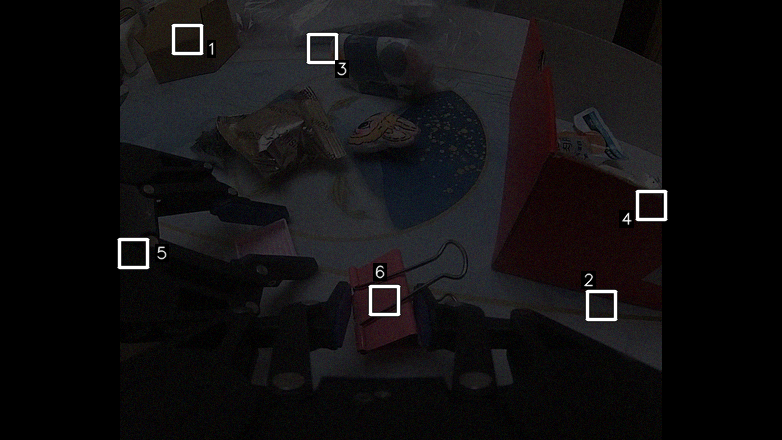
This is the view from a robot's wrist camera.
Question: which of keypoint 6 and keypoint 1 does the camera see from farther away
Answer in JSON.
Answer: {"value": "keypoint 1"}

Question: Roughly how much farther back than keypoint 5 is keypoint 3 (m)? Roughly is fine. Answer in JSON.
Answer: {"value_m": 0.30}

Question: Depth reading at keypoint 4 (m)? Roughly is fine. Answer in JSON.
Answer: {"value_m": 0.11}

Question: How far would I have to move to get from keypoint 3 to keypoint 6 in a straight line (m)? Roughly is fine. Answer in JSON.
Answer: {"value_m": 0.41}

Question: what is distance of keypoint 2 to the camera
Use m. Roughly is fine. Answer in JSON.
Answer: {"value_m": 0.19}

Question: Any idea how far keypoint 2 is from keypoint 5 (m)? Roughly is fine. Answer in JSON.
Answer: {"value_m": 0.29}

